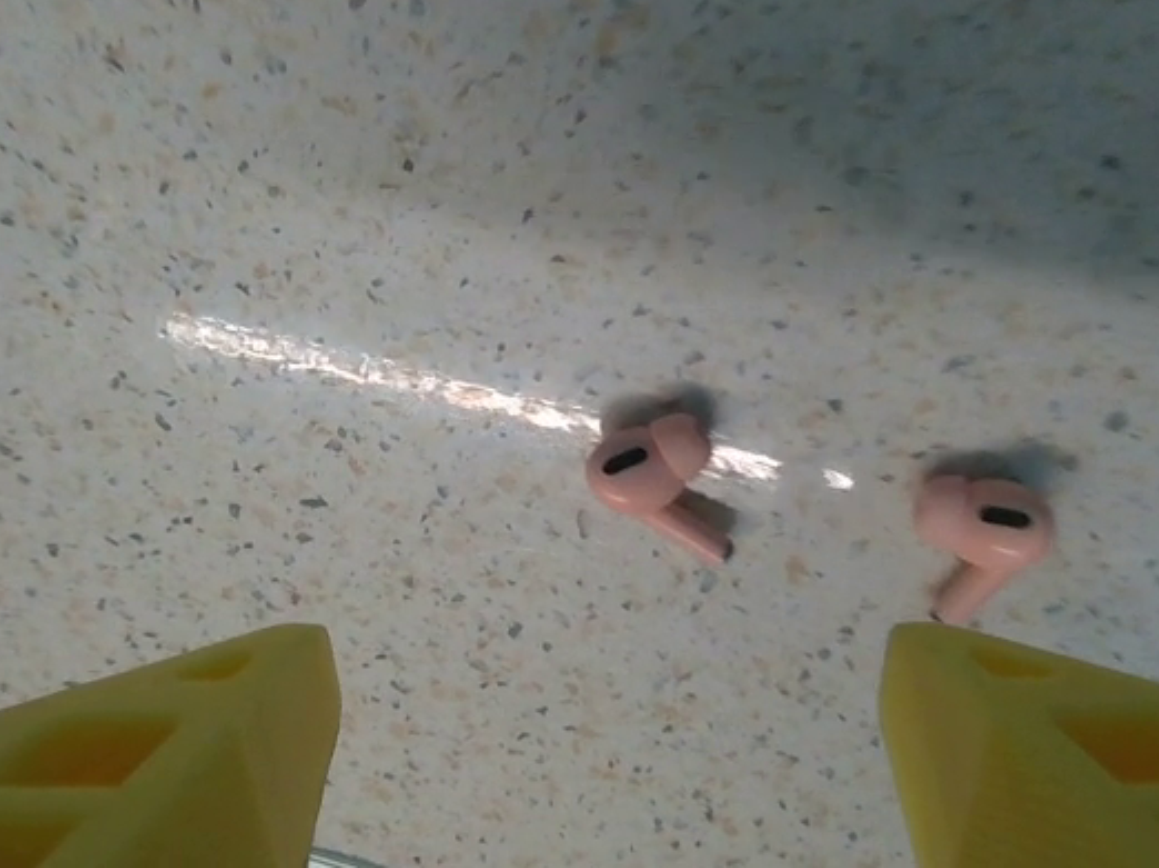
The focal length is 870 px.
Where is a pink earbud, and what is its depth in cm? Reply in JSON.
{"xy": [986, 522], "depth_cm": 14.2}
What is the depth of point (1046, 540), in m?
0.138
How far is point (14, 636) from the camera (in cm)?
19.8
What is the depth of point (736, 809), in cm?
18.5
